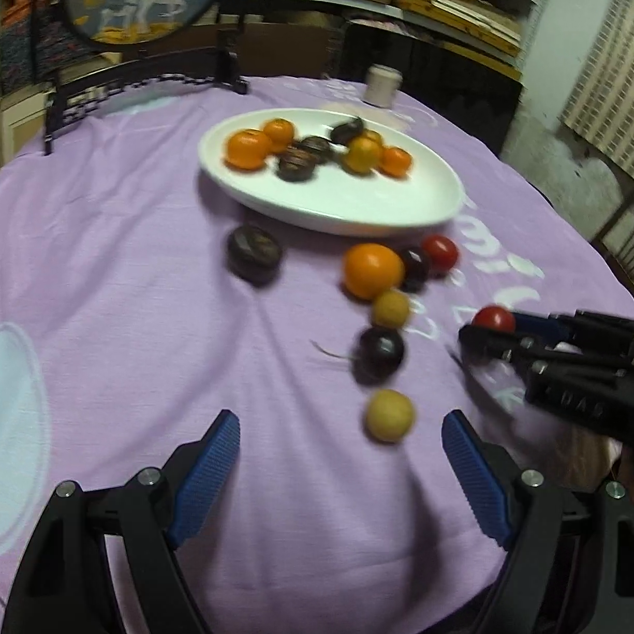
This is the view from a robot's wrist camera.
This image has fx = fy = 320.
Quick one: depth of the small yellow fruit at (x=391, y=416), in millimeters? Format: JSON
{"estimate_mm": 141}
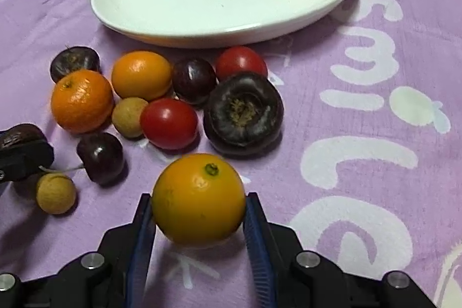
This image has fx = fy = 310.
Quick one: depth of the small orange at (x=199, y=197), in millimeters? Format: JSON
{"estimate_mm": 99}
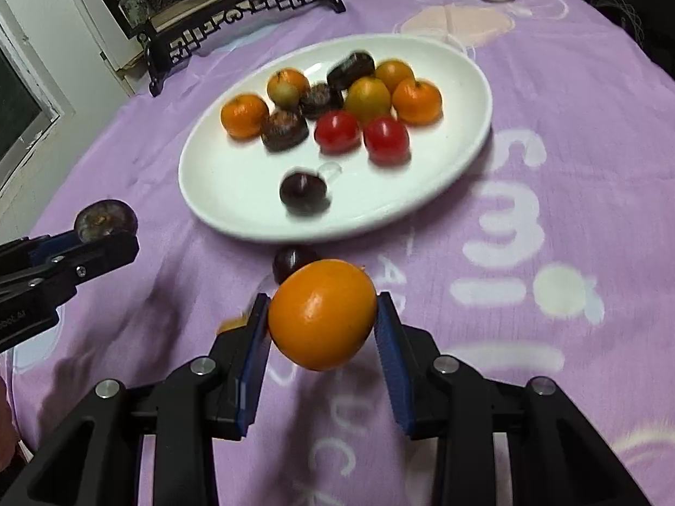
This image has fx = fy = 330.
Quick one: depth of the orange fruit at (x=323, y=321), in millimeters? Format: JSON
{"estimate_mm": 97}
